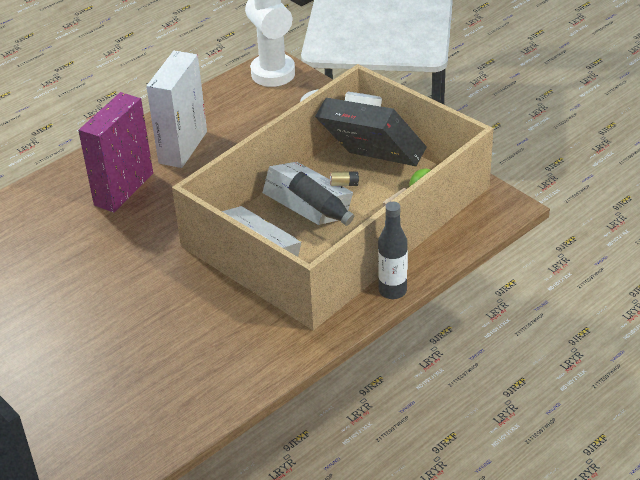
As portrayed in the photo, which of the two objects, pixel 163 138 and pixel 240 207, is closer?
pixel 240 207

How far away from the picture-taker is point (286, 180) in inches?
110.40

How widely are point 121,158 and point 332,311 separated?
626 mm

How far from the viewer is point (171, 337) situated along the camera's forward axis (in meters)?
2.59

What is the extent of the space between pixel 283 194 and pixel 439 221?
352 mm

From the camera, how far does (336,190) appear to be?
2799 mm

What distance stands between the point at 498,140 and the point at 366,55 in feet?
2.15

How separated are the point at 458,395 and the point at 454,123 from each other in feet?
2.80

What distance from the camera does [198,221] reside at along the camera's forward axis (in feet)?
8.80

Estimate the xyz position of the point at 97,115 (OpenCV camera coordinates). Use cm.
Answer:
(-49.5, -27.7, 280.3)

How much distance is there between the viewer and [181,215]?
107.06 inches

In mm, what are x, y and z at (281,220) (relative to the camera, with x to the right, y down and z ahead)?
(-87, -44, 2844)

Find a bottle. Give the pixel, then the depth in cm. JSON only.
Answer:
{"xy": [320, 198], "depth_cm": 269.4}

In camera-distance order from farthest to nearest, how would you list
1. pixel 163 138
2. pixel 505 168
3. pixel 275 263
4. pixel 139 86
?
pixel 139 86 > pixel 505 168 > pixel 163 138 > pixel 275 263

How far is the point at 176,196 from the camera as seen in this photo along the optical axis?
2.69 m

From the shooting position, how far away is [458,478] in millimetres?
3166

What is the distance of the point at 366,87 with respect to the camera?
3.00 m

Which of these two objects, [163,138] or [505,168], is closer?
[163,138]
